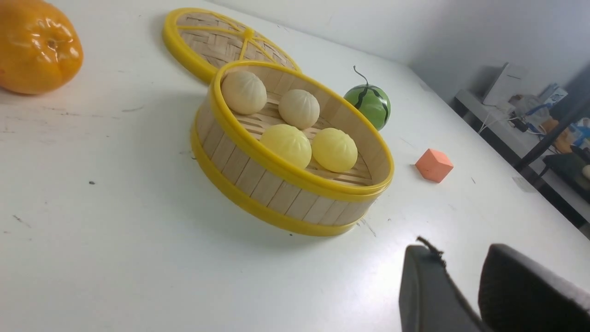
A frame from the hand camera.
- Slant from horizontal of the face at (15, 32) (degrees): 50°
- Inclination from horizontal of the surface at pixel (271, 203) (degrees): 90°
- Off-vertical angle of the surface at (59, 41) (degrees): 35°
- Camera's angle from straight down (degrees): 59°
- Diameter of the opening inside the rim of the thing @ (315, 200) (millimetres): 204 mm
